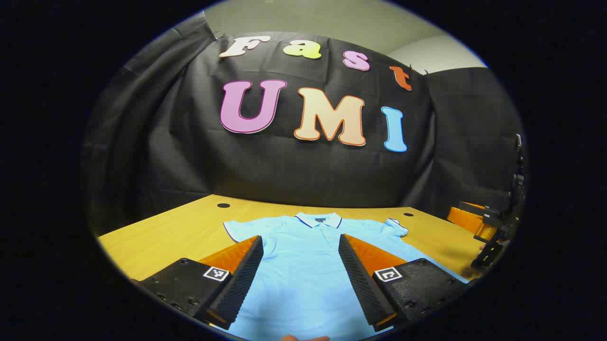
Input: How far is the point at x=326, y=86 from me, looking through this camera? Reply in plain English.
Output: The z-distance from the camera to the point at x=326, y=86 is 60.3cm.
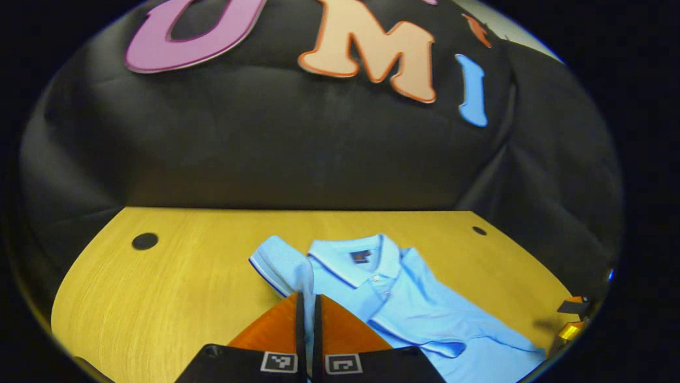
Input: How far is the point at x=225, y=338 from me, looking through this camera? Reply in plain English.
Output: The z-distance from the camera to the point at x=225, y=338 is 13.2cm.
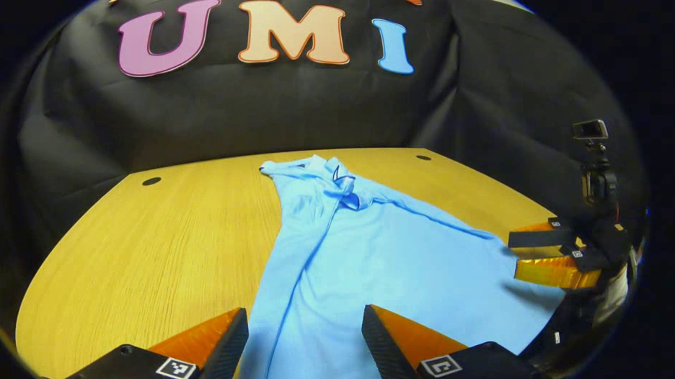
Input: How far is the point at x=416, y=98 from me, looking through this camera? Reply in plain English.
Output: The z-distance from the camera to the point at x=416, y=98 is 74.6cm.
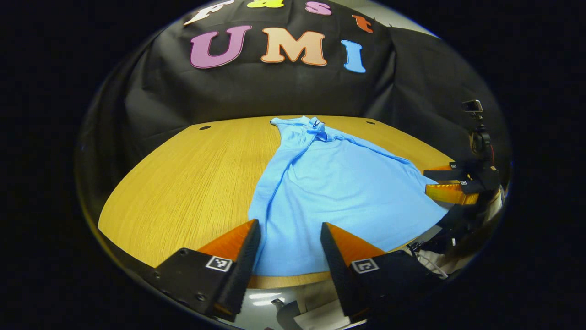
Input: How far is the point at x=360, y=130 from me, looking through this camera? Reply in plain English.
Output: The z-distance from the camera to the point at x=360, y=130 is 49.9cm.
